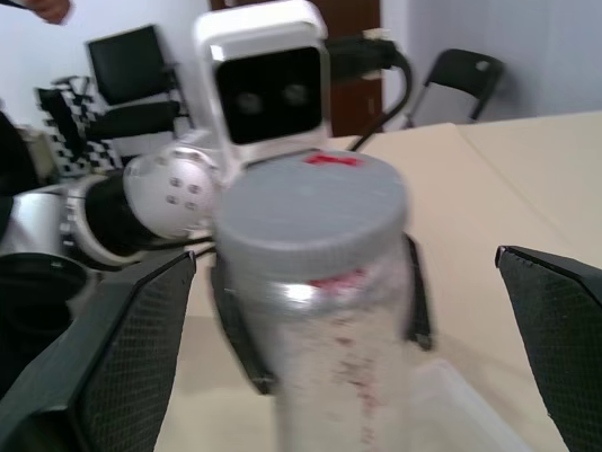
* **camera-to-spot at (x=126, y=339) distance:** 69 mm
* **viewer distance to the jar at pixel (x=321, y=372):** 117 mm
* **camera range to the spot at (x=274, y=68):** 164 mm
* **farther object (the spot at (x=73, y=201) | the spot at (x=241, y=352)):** the spot at (x=73, y=201)
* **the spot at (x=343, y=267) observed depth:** 101 mm
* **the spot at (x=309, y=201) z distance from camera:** 116 mm
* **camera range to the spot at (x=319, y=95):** 175 mm
